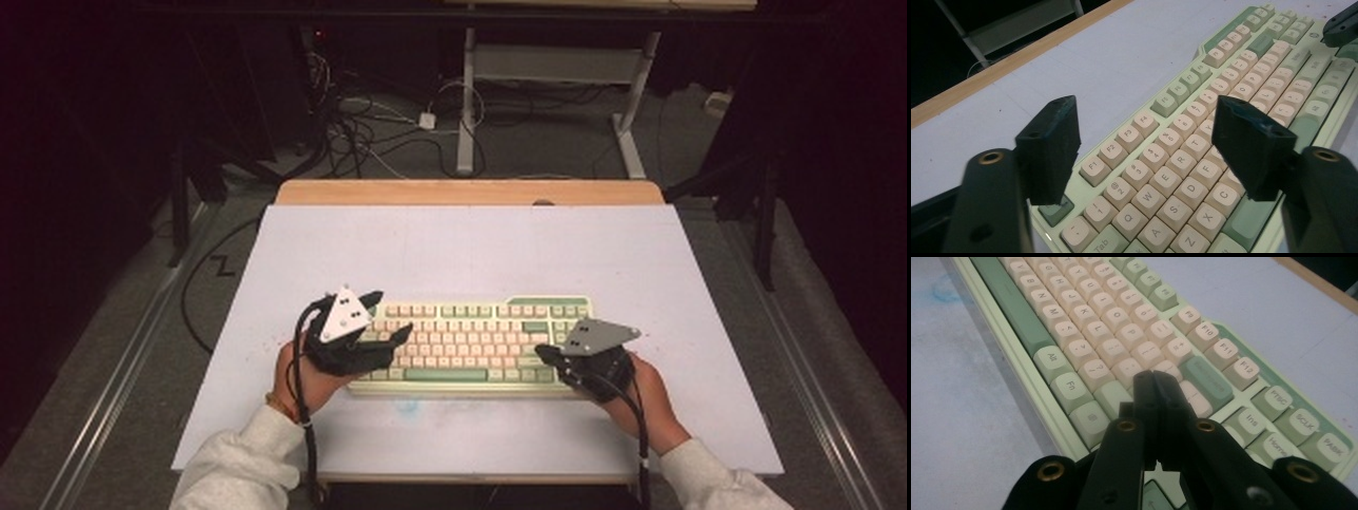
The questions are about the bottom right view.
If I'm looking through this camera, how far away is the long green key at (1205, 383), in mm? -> I'd estimate 143 mm.
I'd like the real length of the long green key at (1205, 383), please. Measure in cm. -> close to 3.6 cm
